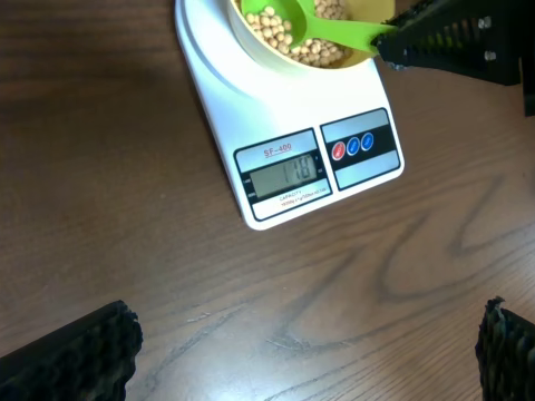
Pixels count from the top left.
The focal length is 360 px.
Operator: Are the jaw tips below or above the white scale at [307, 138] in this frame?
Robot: below
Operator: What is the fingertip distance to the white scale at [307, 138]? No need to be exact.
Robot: ~208 mm
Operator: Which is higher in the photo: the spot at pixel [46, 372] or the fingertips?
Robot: the fingertips
